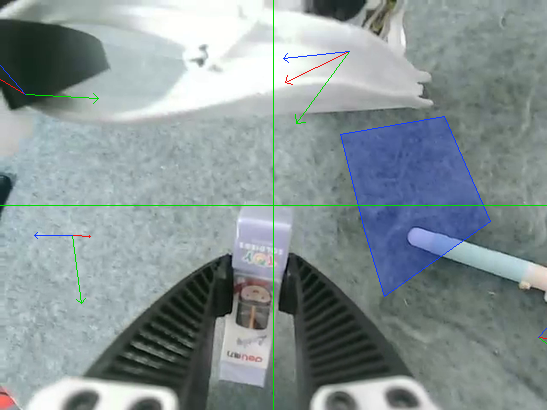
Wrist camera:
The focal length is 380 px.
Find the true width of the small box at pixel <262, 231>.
1.5 centimeters
